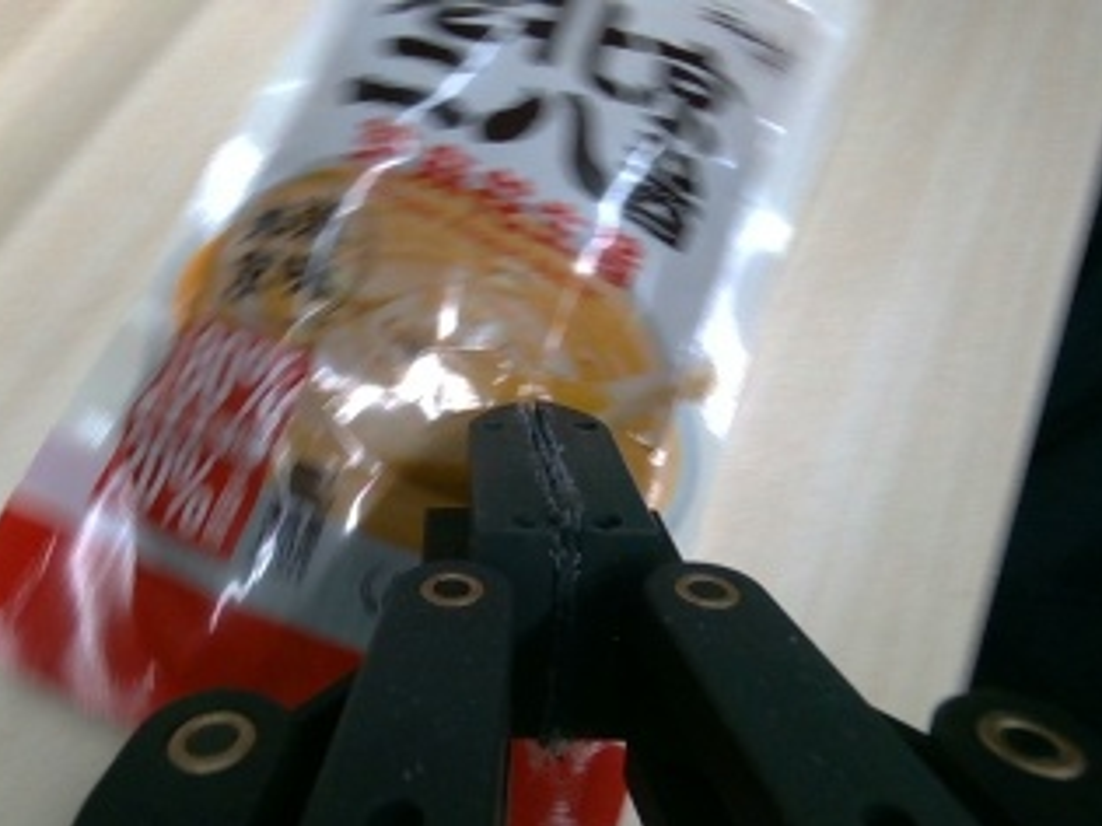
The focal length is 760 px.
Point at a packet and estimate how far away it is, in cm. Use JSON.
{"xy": [488, 232], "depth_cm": 11.2}
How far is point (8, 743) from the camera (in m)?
0.10
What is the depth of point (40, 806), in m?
0.10
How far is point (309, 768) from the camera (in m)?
0.06
